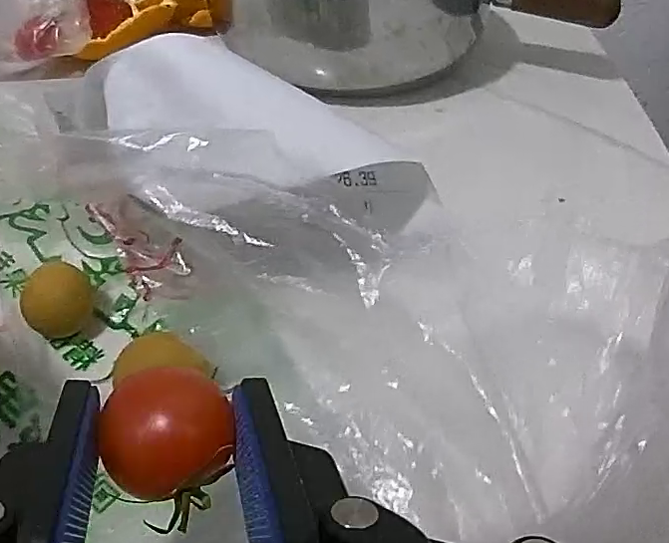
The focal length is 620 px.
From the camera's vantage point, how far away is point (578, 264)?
223 millimetres

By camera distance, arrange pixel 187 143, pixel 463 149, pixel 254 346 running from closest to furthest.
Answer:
pixel 187 143 < pixel 254 346 < pixel 463 149

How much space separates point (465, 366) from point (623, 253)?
0.092 metres

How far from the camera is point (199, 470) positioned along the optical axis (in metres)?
0.113

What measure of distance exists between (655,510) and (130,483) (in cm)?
14.7

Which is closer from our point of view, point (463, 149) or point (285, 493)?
point (285, 493)

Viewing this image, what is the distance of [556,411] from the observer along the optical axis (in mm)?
177

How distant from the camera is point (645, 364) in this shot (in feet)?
0.624

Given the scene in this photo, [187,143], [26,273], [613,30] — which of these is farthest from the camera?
[613,30]

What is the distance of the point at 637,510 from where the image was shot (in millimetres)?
155

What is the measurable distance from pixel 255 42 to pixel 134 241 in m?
0.155

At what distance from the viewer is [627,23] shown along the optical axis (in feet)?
1.847

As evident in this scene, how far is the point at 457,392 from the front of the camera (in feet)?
0.593

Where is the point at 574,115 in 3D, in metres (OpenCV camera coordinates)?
(0.129, -0.077, 0.297)

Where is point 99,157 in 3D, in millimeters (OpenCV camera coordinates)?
(-70, -35, 174)

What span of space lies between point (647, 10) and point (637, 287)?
485mm

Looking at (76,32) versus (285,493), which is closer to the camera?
(285,493)

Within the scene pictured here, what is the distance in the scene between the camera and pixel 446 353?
191mm

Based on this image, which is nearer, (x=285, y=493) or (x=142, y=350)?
(x=285, y=493)

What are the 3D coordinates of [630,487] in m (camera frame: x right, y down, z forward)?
(0.091, 0.062, 0.159)

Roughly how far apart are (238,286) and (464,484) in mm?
89

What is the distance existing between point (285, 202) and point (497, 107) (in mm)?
178

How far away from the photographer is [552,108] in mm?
301
